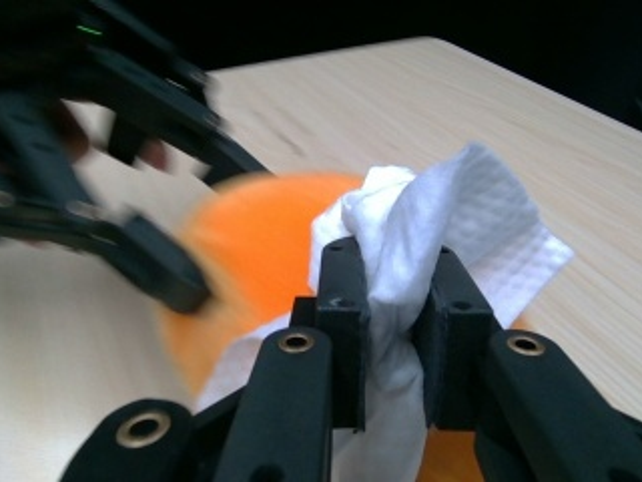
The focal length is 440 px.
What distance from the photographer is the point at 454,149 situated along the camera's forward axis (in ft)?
1.289

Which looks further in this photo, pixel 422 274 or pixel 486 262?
pixel 486 262

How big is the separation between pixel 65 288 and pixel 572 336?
0.965ft

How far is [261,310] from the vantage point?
111 mm

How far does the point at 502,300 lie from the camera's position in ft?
0.366

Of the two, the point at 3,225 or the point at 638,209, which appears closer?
the point at 3,225

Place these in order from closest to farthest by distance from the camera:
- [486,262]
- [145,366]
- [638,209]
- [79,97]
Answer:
[486,262]
[79,97]
[145,366]
[638,209]

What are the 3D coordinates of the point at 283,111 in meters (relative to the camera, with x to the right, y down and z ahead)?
(-0.036, -0.128, 0.434)

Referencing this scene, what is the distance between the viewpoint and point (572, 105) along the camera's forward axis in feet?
1.578

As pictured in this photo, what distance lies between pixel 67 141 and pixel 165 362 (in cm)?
11.4

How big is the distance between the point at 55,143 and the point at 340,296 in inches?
4.47

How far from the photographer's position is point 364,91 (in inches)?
18.82

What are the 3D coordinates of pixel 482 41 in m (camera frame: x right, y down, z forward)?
(0.472, -0.583, 1.247)

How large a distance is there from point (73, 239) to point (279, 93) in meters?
0.364

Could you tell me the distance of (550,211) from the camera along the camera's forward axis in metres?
0.329

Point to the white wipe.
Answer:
(424, 235)

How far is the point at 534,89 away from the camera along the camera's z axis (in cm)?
50.8

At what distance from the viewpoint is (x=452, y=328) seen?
0.072 meters
